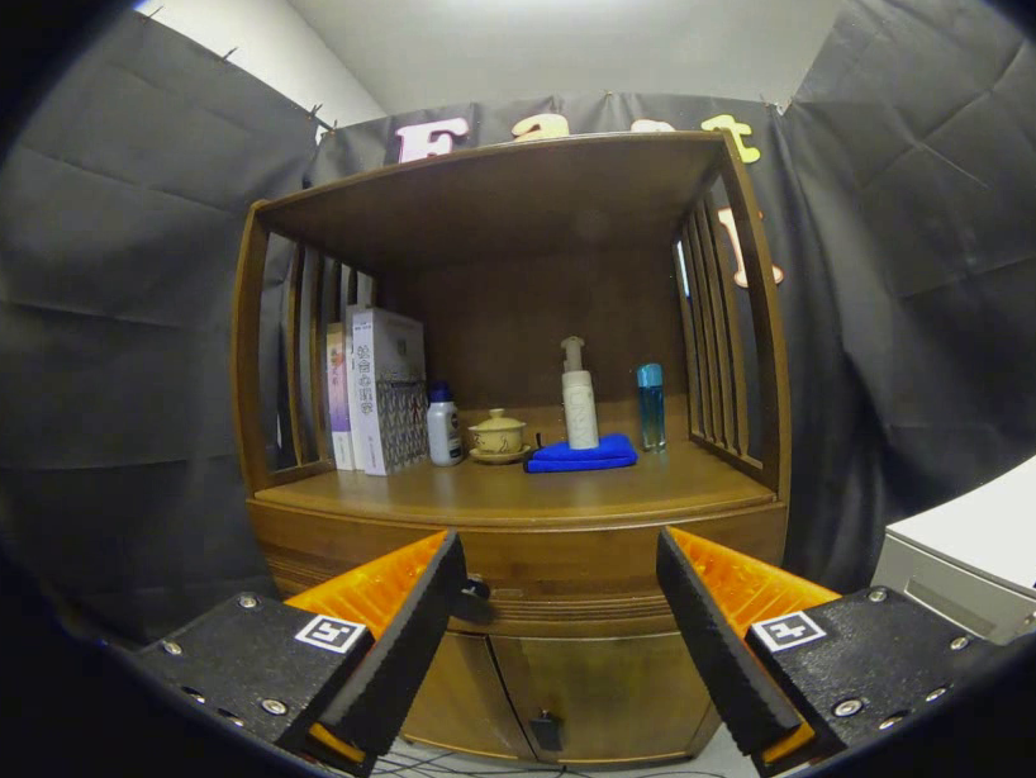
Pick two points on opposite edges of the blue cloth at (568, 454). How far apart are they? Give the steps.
Real size ≈ 13.1 cm
Opposite edges: (530, 459), (633, 448)
Apparent size = sqrt((633 - 530)^2 + (459 - 448)^2) = 104 px
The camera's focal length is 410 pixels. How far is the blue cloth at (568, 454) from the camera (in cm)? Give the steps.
Depth = focal length * real size / apparent size = 410 * 13.1 / 104 = 51.6 cm
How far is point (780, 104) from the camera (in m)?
1.191
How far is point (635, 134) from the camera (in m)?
0.334
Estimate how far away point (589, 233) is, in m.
0.598
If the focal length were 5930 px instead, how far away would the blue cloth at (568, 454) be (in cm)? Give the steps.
Depth = focal length * real size / apparent size = 5930 * 13.1 / 104 = 747.0 cm
